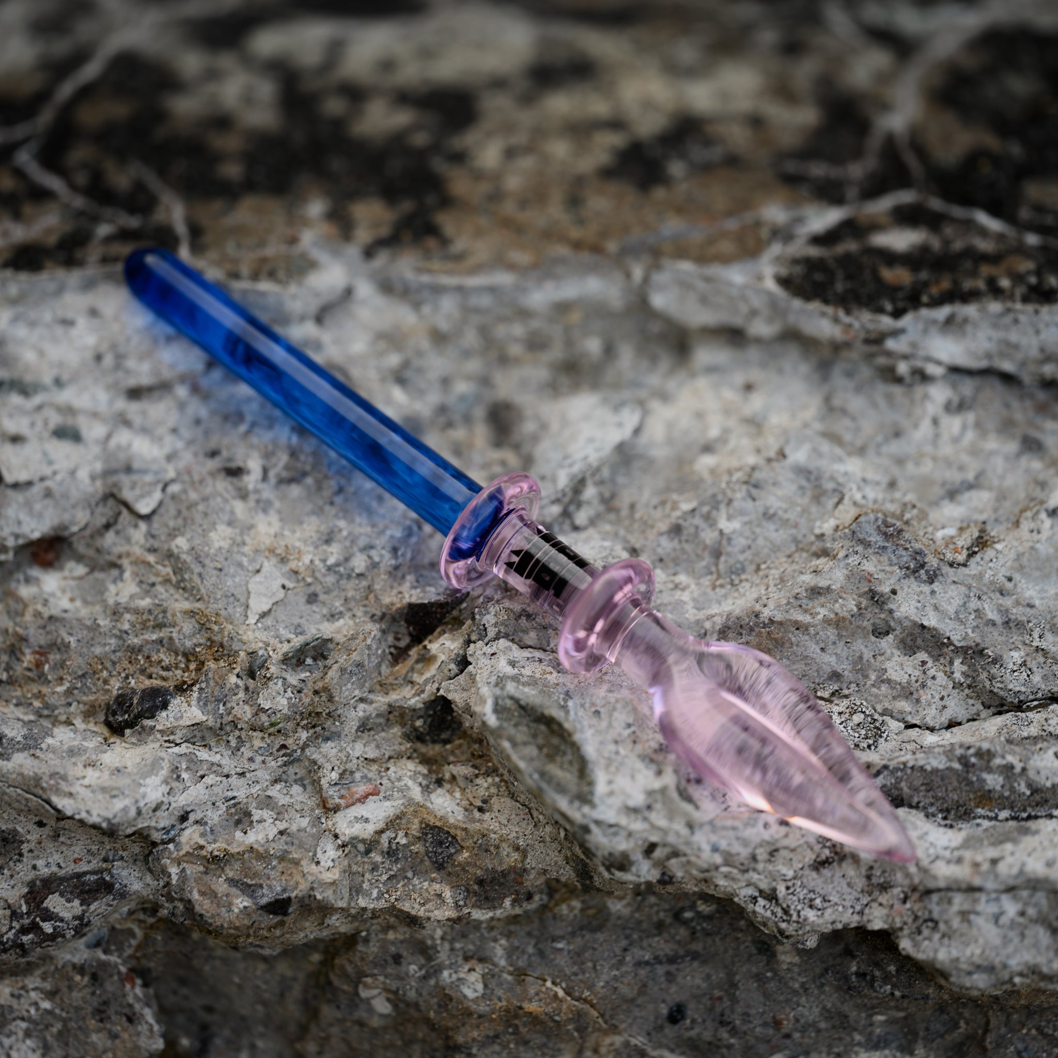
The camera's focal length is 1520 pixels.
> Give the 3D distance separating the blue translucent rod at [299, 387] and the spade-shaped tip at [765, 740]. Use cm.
Close to 8.9 cm.
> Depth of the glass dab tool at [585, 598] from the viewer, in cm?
Looks like 19.3 cm.
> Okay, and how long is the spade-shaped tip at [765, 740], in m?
Around 0.045 m long.
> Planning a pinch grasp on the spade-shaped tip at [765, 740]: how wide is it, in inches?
The spade-shaped tip at [765, 740]: about 0.6 in.
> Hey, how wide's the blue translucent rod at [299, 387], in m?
About 0.008 m across.
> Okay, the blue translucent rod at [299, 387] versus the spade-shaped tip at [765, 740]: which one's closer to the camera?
Pretty sure it's the spade-shaped tip.
